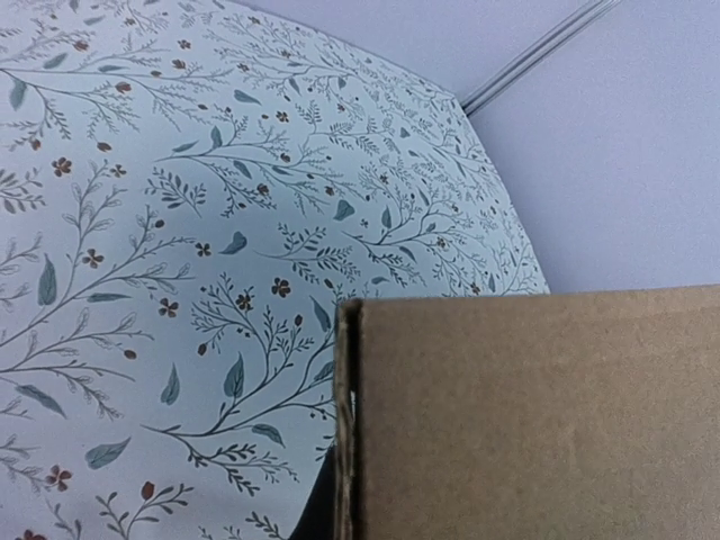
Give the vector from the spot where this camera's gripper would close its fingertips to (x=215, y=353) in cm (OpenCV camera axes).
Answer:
(-9.6, 0.8, 15.1)

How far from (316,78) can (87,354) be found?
1.396 ft

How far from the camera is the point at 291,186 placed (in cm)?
35.5

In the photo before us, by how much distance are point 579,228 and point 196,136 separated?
666mm

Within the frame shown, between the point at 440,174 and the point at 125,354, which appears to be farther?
the point at 440,174

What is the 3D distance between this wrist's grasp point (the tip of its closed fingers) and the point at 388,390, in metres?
0.05

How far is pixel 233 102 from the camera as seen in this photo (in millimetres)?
353

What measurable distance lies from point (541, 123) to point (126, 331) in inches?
31.46

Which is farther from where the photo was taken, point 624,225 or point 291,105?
point 624,225

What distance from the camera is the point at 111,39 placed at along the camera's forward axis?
286mm

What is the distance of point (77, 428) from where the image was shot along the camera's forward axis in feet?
0.55

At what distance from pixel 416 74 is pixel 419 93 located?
78 millimetres

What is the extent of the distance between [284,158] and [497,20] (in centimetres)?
54.8

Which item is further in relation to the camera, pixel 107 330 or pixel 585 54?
pixel 585 54

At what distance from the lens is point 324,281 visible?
33.1 cm

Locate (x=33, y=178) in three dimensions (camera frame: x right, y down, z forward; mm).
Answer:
(-229, -61, 201)

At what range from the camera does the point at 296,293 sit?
1.009 ft

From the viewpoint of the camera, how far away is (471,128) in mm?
753

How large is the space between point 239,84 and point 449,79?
527mm

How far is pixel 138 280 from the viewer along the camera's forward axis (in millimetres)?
230

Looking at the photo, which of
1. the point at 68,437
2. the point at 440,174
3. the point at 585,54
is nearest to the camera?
the point at 68,437

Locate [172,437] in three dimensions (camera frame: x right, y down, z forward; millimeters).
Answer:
(-113, 106, 201)

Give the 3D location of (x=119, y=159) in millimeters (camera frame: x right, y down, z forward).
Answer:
(-184, -82, 253)

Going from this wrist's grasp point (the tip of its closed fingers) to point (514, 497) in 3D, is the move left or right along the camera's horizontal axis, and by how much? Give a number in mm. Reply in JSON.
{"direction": "right", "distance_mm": 24}

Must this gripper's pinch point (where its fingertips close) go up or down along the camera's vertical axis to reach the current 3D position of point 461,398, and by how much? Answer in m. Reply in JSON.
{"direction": "up", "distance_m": 0.033}

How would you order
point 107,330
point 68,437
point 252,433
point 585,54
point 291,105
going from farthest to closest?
point 585,54 → point 291,105 → point 252,433 → point 107,330 → point 68,437

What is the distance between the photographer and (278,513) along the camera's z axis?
0.203 feet
